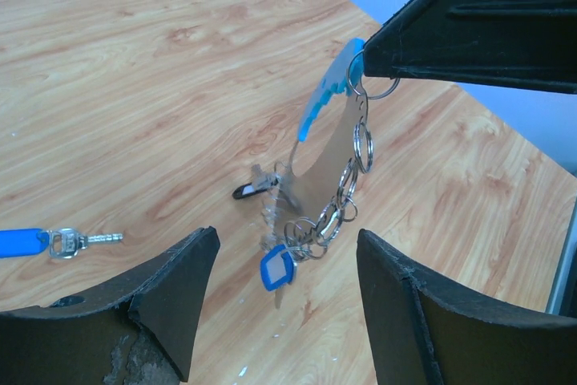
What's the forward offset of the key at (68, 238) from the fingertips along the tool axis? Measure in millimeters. 65
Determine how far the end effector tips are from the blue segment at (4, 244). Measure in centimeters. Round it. 24
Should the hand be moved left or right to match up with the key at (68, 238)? left
